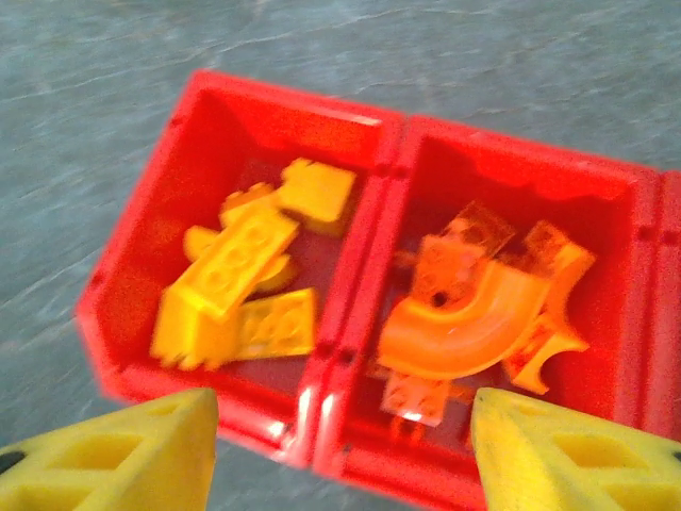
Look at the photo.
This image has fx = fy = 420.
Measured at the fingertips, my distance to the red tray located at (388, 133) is 14.8cm.
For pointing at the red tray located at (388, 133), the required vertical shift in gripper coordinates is up.
